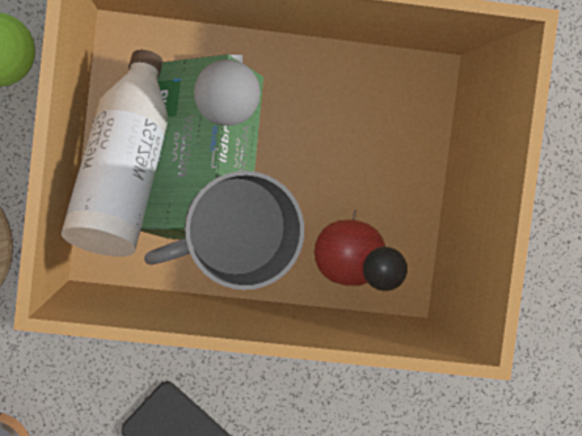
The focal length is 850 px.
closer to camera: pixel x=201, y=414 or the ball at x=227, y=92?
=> ball at x=227, y=92
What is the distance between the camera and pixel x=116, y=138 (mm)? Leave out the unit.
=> 718
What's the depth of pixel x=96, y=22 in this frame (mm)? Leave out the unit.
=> 860
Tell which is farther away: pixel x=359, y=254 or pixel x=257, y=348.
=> pixel x=359, y=254
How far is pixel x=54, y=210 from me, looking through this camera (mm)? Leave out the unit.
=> 728
